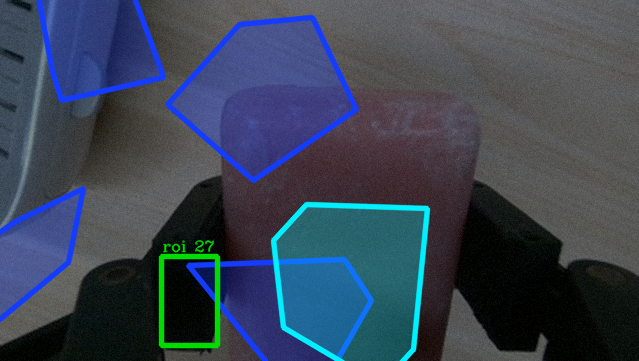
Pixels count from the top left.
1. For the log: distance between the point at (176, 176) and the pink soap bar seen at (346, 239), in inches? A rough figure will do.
5 inches.
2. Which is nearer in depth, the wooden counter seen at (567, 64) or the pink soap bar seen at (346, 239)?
The pink soap bar.
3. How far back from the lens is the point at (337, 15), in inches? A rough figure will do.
6 inches.
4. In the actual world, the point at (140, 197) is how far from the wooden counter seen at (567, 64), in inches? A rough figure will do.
7 inches.
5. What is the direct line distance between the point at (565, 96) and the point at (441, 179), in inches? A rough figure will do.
5 inches.
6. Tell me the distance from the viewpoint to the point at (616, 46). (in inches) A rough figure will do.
6 inches.
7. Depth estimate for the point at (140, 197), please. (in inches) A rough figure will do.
7 inches.
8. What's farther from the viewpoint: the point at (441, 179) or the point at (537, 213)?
The point at (537, 213).
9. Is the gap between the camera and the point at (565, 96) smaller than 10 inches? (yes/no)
Yes.
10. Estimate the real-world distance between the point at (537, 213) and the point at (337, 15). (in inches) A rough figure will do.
5 inches.
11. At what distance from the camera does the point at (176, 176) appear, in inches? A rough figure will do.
7 inches.
